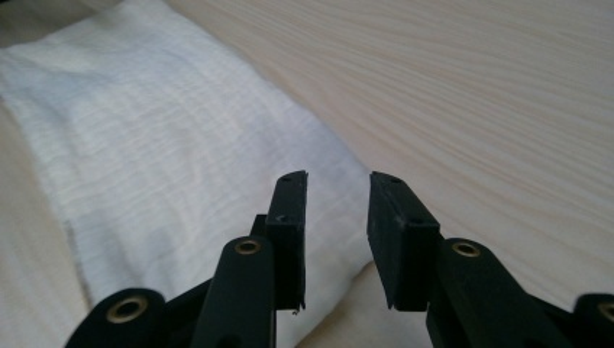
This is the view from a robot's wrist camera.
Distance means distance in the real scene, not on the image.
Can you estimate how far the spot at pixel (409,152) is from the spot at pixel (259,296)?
~145 millimeters

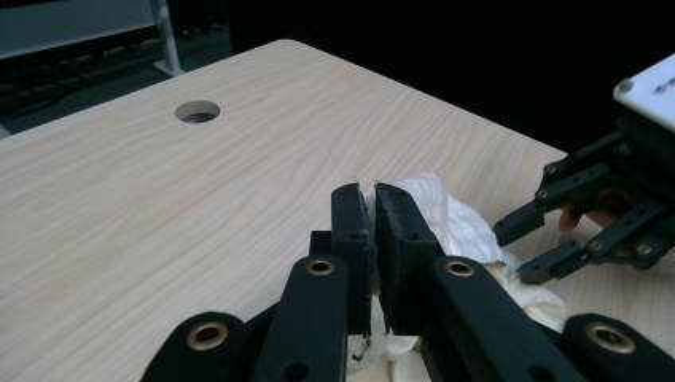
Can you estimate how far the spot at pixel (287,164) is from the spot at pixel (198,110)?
~157 millimeters

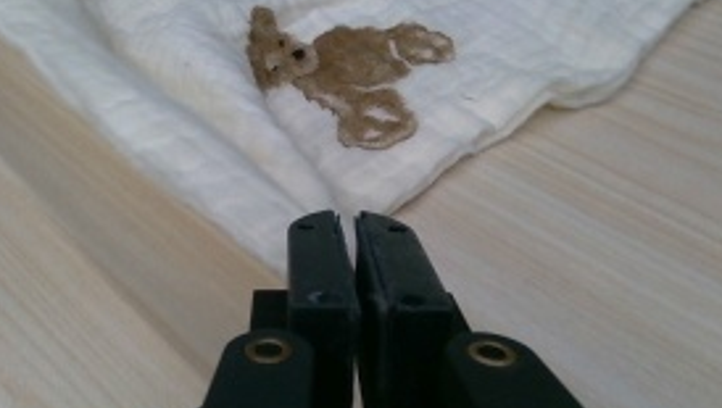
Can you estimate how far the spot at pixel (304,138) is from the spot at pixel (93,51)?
~79 millimeters

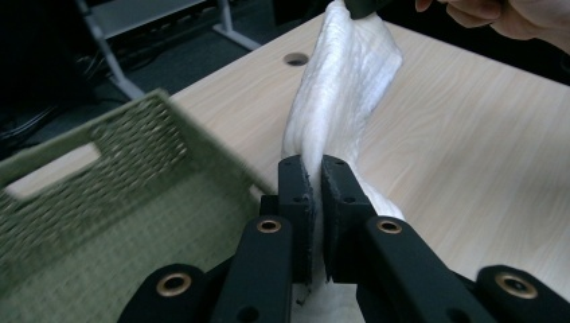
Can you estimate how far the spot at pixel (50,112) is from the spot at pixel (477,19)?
~1828 millimeters

